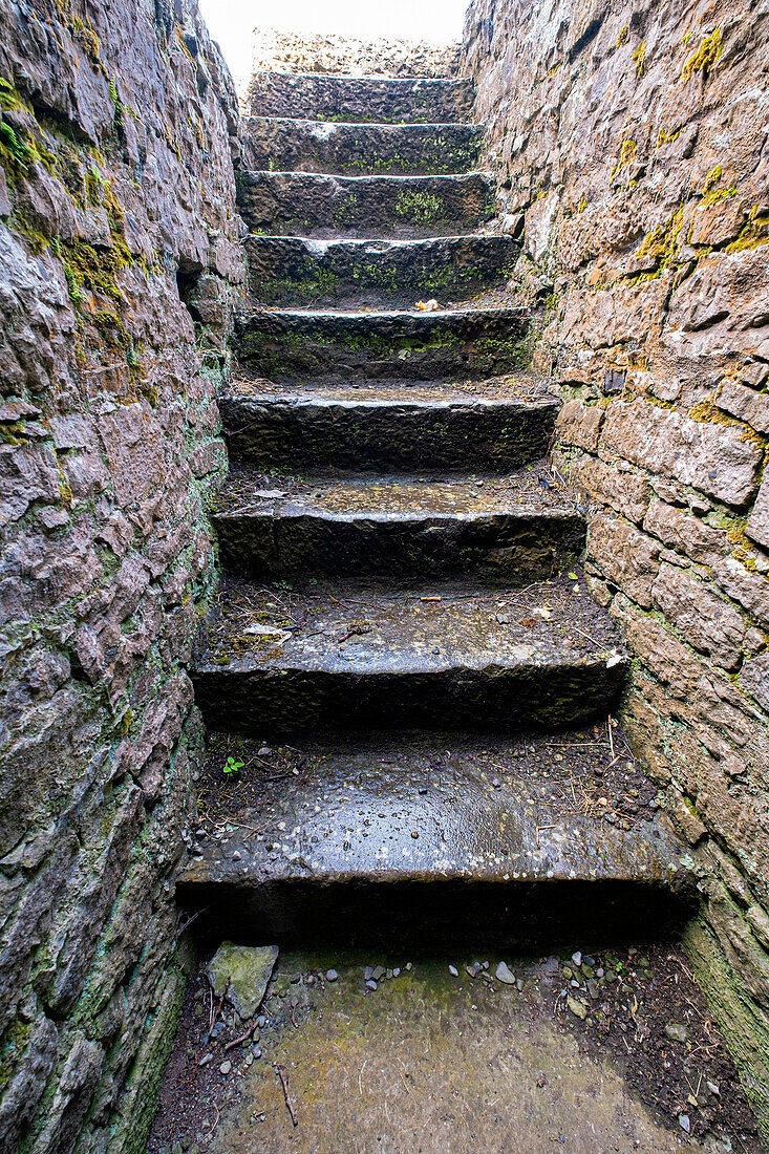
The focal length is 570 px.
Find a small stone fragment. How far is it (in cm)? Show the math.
Pixel: (242, 974)
Opposite edges: (241, 945), (243, 1019)
Apparent size = sqrt((243 - 241)^2 + (1019 - 945)^2) = 74 px
Physical size ≈ 13.8 cm
Distance = focal length * physical size / apparent size = 570 * 13.8 / 74 = 106.3 cm
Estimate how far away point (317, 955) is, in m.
1.094
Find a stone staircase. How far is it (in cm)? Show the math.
Pixel: (402, 567)
Opposite edges: (346, 82), (450, 934)
Apparent size = sqrt((450 - 346)^2 + (934 - 82)^2) = 858 px
Physical size ≈ 212.9 cm
Distance = focal length * physical size / apparent size = 570 * 212.9 / 858 = 141.4 cm
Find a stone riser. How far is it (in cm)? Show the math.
Pixel: (434, 913)
Opposite edges: (185, 906), (690, 913)
Apparent size = sqrt((690 - 185)^2 + (913 - 906)^2) = 505 px
Physical size ≈ 95.0 cm
Distance = focal length * physical size / apparent size = 570 * 95.0 / 505 = 107.2 cm
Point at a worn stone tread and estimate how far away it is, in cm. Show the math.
Pixel: (454, 845)
Opposite edges: (197, 849), (668, 834)
Apparent size = sqrt((668 - 197)^2 + (849 - 834)^2) = 471 px
Physical size ≈ 90.1 cm
Distance = focal length * physical size / apparent size = 570 * 90.1 / 471 = 109.0 cm
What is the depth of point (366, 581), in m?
1.473
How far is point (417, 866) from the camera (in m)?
1.050
